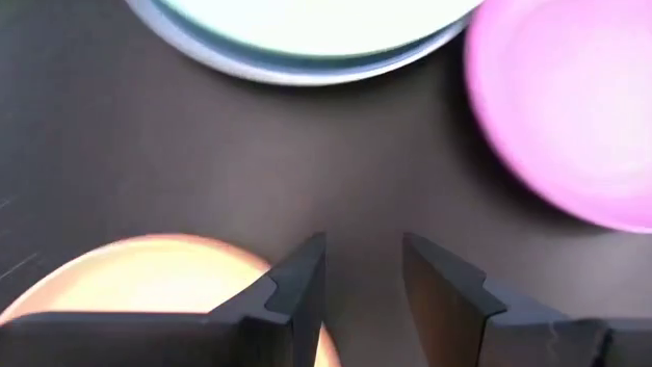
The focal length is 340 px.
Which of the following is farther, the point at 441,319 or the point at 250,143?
the point at 250,143

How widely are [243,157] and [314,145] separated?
44 millimetres

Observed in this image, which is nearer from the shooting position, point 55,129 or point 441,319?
point 441,319

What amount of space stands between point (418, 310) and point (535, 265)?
0.157 metres

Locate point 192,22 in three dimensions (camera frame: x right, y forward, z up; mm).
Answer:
(-76, 194, 92)

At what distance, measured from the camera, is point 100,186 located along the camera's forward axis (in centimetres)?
20.1

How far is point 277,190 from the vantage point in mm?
205

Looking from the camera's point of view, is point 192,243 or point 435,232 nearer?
point 192,243

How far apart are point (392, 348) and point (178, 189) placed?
0.157 metres

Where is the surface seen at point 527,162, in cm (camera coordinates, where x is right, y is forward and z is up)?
(12.0, 19.8, 1.2)

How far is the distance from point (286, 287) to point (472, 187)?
176 millimetres

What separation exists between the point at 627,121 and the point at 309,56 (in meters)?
0.214

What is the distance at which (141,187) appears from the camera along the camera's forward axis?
202mm

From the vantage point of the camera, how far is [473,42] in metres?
0.203

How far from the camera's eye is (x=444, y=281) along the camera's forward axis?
73 mm

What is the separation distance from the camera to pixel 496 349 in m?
0.055

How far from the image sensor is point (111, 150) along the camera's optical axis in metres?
0.205

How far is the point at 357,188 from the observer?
20.7 centimetres

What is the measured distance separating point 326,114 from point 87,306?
172 mm

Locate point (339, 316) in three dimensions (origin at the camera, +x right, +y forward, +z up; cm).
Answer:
(0.8, 19.5, -7.7)

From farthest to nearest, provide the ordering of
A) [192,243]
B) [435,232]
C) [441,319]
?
[435,232] > [192,243] > [441,319]

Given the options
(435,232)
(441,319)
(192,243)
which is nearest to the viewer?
(441,319)

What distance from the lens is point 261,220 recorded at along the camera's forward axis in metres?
0.202
